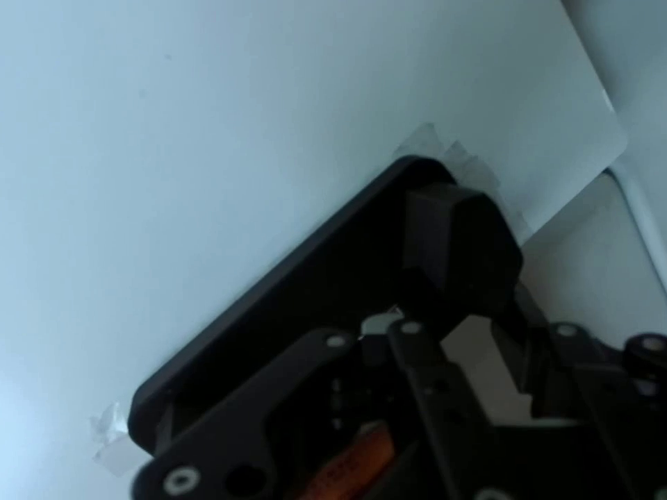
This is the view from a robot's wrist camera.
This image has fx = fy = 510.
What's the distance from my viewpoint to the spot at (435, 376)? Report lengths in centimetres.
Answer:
9.9 cm.
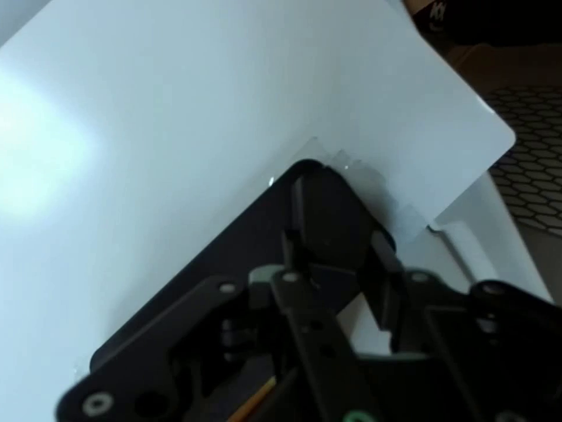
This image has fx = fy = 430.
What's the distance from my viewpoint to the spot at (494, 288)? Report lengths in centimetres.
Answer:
12.5 cm.
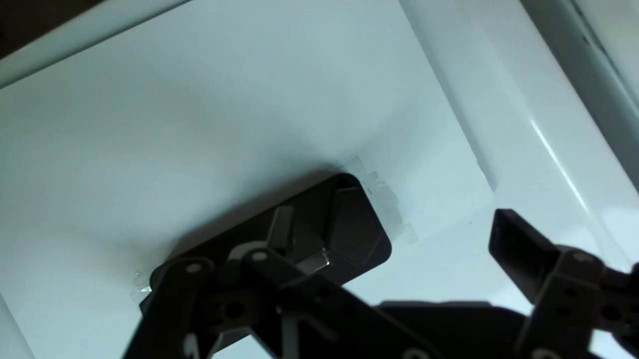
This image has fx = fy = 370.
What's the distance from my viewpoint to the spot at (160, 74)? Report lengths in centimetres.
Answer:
22.9 cm.
